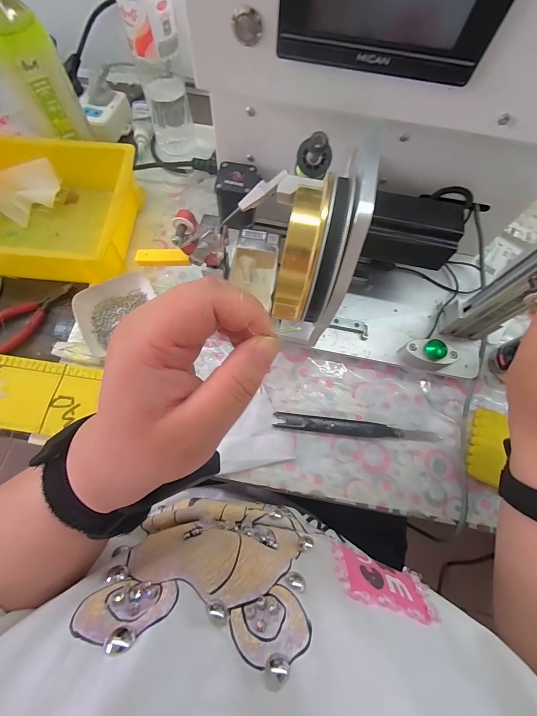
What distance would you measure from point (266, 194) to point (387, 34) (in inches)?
14.61

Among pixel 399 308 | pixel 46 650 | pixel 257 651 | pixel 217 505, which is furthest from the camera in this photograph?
pixel 399 308

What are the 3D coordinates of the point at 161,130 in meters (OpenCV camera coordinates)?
(-0.160, -0.340, 0.461)

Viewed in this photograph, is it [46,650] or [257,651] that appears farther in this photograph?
[257,651]

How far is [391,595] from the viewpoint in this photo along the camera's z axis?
0.21 metres

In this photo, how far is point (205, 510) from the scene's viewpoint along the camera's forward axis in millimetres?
308

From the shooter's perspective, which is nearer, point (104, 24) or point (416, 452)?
point (416, 452)

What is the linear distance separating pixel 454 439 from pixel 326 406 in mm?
146

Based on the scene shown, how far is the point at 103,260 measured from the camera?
1.172 ft

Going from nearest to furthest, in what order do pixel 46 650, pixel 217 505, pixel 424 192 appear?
pixel 46 650
pixel 217 505
pixel 424 192

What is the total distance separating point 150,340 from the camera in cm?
12.0

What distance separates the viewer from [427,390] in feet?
1.28

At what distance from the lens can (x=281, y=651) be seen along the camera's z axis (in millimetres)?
177

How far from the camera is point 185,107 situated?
0.46m

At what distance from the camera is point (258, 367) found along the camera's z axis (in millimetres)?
131

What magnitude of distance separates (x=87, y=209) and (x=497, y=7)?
0.48 meters

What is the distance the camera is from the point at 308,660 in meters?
0.17

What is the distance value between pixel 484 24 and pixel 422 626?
1.196 ft

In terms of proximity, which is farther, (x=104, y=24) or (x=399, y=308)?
(x=104, y=24)

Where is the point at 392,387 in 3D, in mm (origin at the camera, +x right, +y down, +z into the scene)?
(151, 35, 388)

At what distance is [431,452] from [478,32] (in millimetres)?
353

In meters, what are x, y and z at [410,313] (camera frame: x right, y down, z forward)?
(0.178, -0.056, 0.400)

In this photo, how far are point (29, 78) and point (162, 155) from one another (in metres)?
0.18
